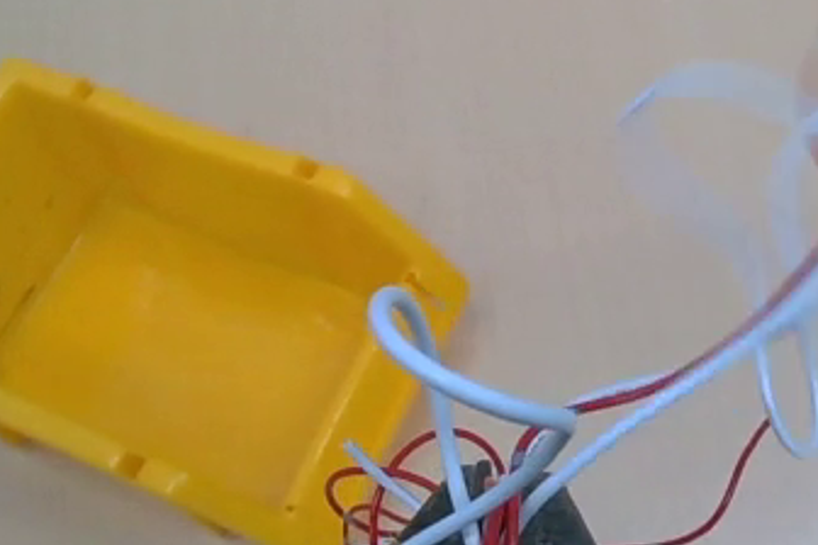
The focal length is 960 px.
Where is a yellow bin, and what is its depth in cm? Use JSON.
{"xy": [135, 285], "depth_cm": 38.6}
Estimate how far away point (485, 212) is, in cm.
40.1
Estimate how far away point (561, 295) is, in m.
0.387
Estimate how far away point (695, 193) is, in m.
0.405
